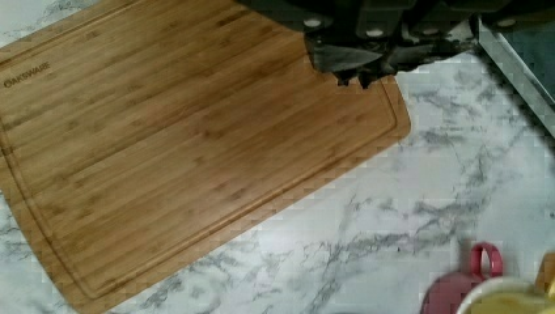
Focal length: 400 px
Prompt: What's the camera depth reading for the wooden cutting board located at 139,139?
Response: about 42.5 cm

